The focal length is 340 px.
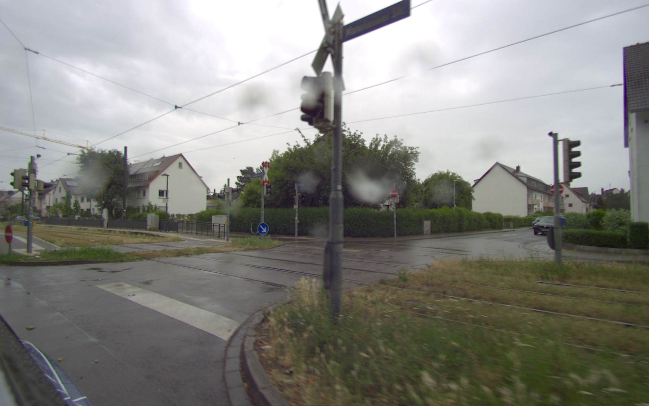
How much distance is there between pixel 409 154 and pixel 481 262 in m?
16.2

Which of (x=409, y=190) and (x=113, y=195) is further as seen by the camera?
(x=113, y=195)

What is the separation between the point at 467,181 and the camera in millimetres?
37246

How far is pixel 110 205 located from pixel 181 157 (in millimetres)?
13613

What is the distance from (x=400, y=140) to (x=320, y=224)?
8.48 meters

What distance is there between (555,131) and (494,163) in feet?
215

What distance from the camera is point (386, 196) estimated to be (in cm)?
2711

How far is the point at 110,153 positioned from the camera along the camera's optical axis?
56516 mm

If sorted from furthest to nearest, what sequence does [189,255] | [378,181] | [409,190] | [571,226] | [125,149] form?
[125,149]
[409,190]
[378,181]
[571,226]
[189,255]

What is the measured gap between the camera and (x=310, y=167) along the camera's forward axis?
24.3 m

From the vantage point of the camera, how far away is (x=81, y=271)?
26.7 feet

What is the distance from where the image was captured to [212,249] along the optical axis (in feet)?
46.1

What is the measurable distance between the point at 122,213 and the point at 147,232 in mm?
28063

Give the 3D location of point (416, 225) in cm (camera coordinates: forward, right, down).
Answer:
(2545, 733, 172)

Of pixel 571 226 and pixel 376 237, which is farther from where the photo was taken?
pixel 376 237

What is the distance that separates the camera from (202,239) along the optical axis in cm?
2165

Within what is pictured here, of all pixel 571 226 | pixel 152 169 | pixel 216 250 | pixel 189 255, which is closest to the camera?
pixel 189 255

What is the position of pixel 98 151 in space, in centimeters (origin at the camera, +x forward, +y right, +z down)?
(5534, -3623, -807)

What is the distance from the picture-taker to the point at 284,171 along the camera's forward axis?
1112 inches

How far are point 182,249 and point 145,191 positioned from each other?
158 ft

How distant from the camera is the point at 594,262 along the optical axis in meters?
8.92

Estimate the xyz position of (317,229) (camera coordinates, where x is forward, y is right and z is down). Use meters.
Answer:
(24.62, -0.16, 1.95)
